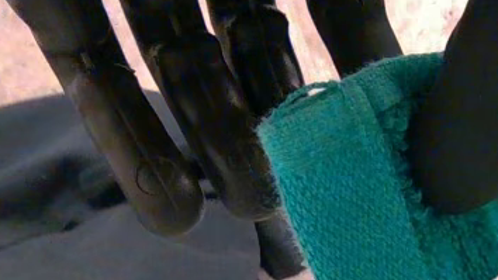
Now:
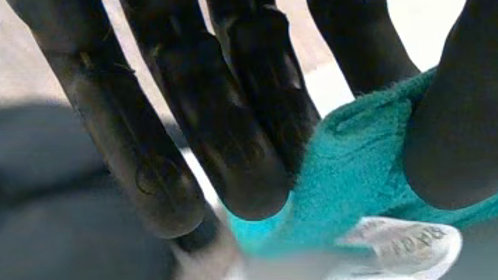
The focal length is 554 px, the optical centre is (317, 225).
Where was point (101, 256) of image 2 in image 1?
[184, 268]
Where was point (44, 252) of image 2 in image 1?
[122, 258]
